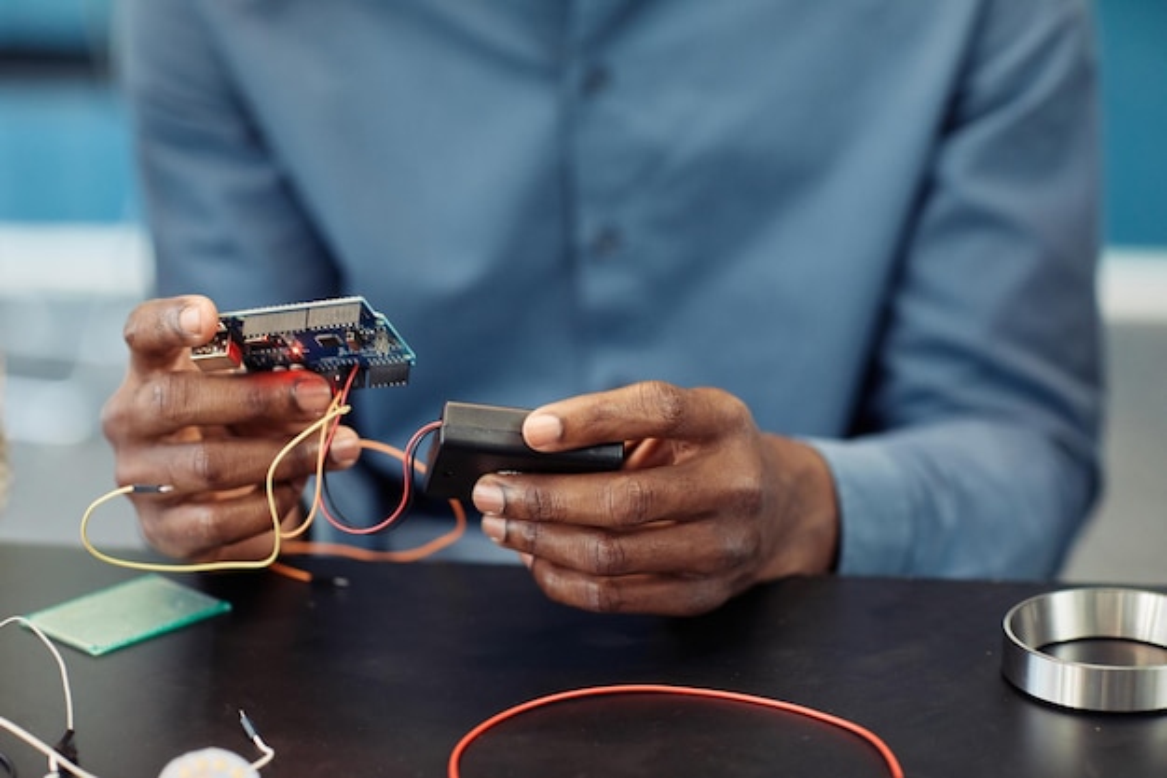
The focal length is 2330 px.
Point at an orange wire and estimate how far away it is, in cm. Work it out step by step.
Position in the image: (384, 555)
Opposite edges: (286, 553), (465, 530)
Size in pixels = √((465 − 286)² + (553 − 530)²) = 180 px
Physical size ≈ 6.9 cm
Distance = focal length × physical size ÷ size in pixels = 2330 × 6.9 ÷ 180 = 89.3 cm
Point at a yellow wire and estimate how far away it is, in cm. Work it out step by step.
Position in the image: (271, 508)
Opposite edges: (101, 560), (349, 409)
Size in pixels = √((349 − 101)² + (560 − 409)²) = 290 px
Physical size ≈ 8.7 cm
Distance = focal length × physical size ÷ size in pixels = 2330 × 8.7 ÷ 290 = 69.9 cm
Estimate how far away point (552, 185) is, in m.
0.925
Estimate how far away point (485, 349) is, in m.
0.927
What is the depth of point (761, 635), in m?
0.683
